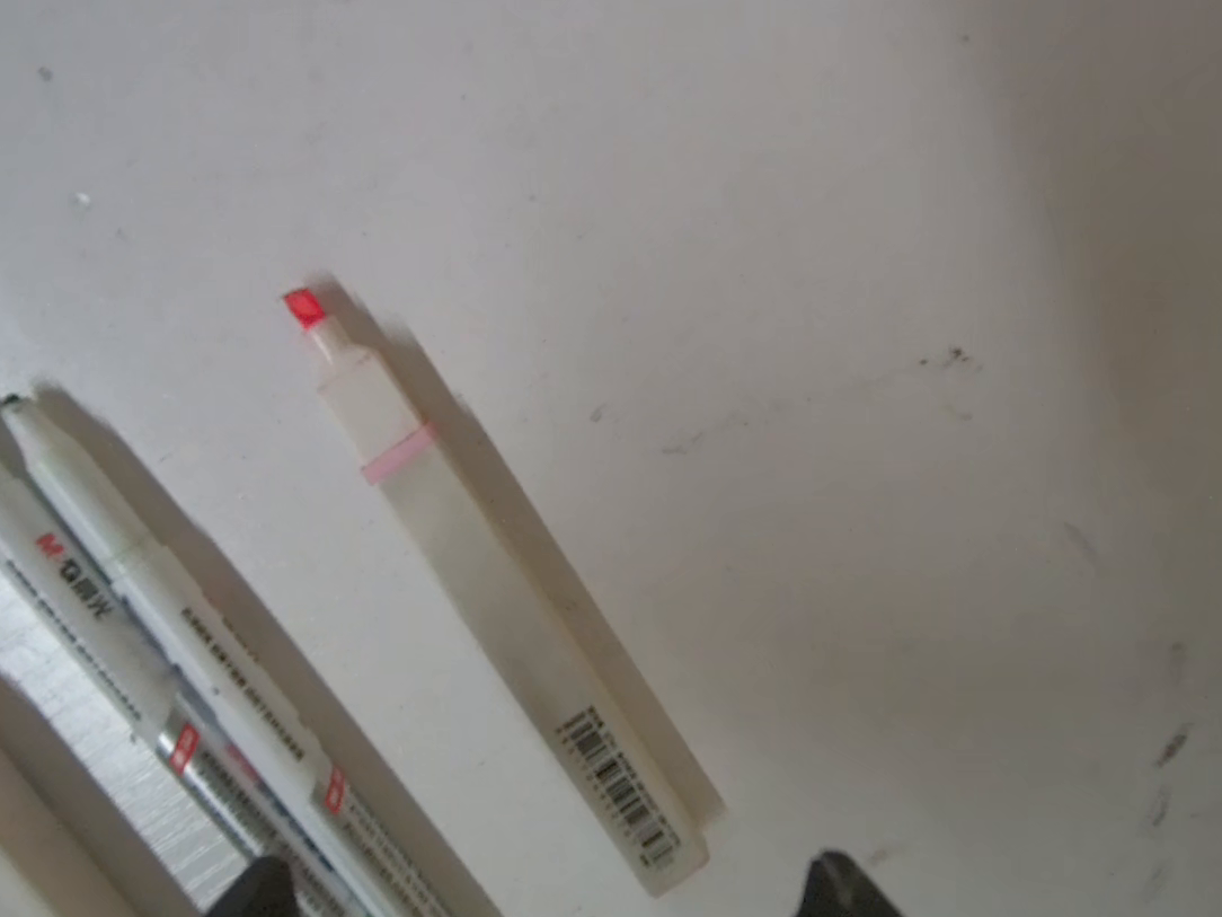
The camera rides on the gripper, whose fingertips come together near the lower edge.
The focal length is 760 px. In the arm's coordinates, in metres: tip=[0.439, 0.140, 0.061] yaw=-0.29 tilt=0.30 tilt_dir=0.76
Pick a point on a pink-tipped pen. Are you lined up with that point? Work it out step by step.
Pink-tipped pen: at (496, 606)
Spot straight below the gripper: (501, 695)
Error right in the image ≈ -0.001 m
Error up in the image ≈ 0.020 m
Image right, in the arm's axes = (cos(yaw), sin(yaw)) = (cos(-0.29), sin(-0.29)) = (0.958, -0.286)
Image up, in the arm's axes = (-sin(yaw), cos(yaw)) = (0.286, 0.958)
Move = error right × image right + error up × image up = -0.001 × (0.958, -0.286) + 0.020 × (0.286, 0.958) = (0.005, 0.019) m
Target = tip + move = (0.439, 0.140) + (0.005, 0.019) = (0.444, 0.159) m
Length of the move = √(0.005² + 0.019²) = 0.01965 m
Lined up (within 0.02 m)? 0.01965 < 0.02, so yes
